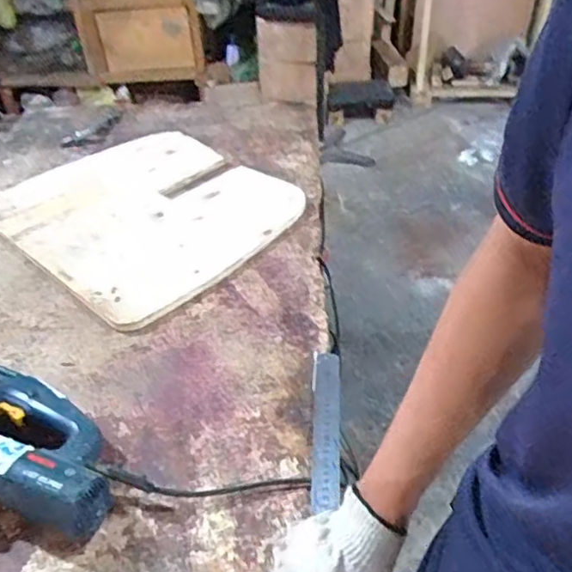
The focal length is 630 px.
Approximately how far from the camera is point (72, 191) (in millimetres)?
1074

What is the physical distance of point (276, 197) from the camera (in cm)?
103.6

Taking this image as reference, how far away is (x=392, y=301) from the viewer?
1895mm

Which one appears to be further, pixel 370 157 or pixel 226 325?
pixel 370 157

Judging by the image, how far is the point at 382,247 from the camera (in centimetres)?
207.9

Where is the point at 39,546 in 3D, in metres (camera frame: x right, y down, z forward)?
(-0.244, 0.258, 0.593)

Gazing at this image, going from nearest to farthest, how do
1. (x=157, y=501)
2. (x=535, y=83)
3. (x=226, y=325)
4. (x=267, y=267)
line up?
(x=535, y=83)
(x=157, y=501)
(x=226, y=325)
(x=267, y=267)

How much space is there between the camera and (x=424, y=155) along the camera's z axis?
243.5 centimetres

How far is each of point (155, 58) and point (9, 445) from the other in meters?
2.328

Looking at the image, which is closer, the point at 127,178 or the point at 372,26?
the point at 127,178

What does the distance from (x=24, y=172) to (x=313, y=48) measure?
1.384 metres

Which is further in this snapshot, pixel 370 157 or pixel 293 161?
pixel 370 157

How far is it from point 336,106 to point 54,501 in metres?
2.256

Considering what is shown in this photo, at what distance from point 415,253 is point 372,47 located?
1.072 meters

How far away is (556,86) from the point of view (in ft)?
1.042

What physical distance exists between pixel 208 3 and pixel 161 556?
2205 millimetres

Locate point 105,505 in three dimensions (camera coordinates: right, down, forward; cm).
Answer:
(-18.0, 21.8, 60.2)

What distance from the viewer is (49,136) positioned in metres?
1.288

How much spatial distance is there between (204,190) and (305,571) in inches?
28.00

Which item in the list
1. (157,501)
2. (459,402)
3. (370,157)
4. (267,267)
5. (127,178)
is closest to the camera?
(459,402)

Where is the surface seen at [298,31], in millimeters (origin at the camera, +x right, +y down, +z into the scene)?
(41, -876, 2255)

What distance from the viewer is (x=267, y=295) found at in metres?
0.879

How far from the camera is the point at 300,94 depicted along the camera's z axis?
2399mm
